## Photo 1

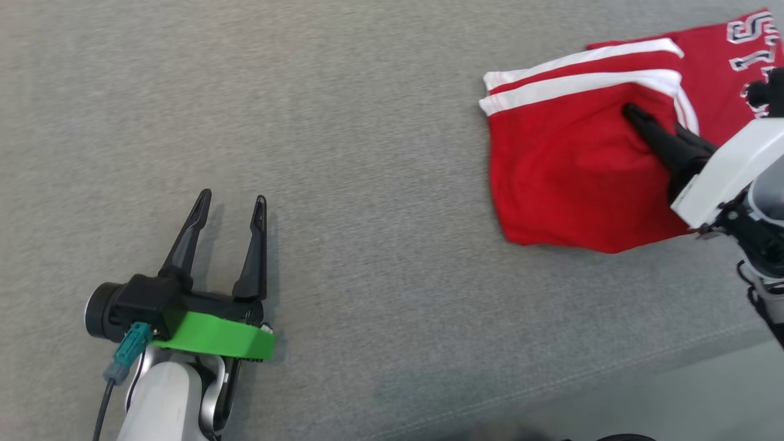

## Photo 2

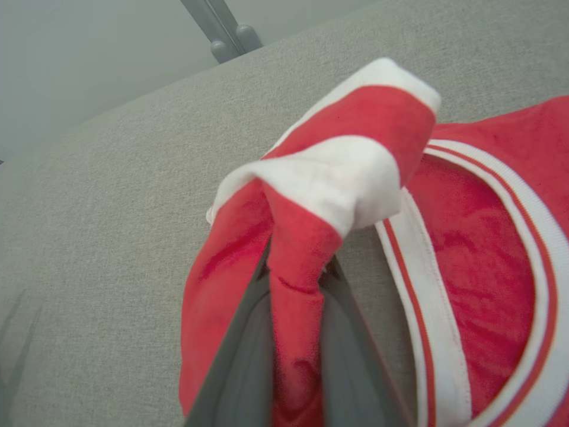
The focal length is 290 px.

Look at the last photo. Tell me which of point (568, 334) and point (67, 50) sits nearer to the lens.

point (568, 334)

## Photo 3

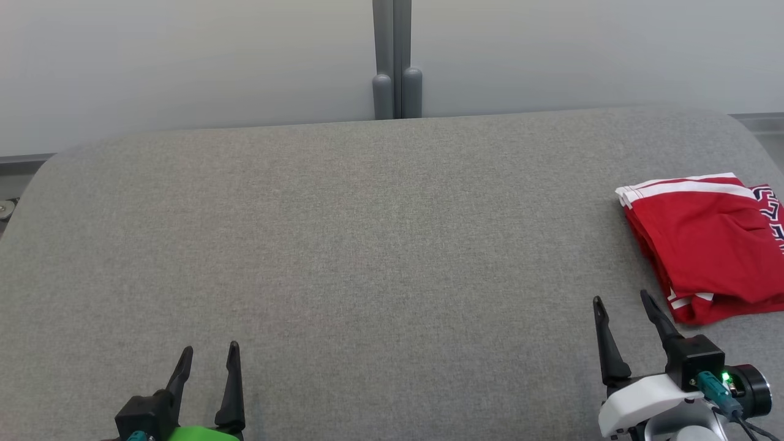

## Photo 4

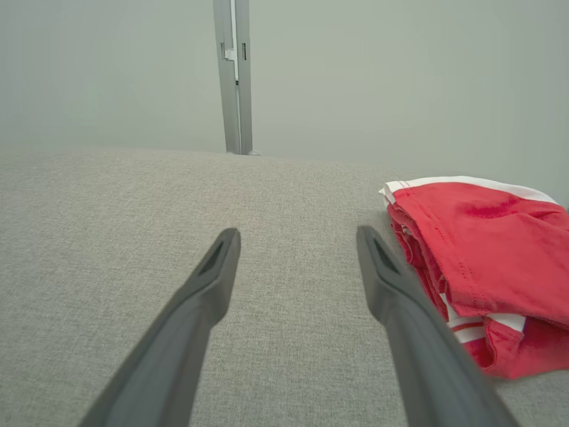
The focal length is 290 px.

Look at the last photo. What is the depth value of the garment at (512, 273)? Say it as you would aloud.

eighteen centimetres

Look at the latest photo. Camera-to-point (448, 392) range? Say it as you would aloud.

six centimetres

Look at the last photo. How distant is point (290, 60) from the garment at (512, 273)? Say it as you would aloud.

sixty-six centimetres

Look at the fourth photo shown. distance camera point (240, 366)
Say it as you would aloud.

nineteen centimetres

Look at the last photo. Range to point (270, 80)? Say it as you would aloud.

seventy-one centimetres

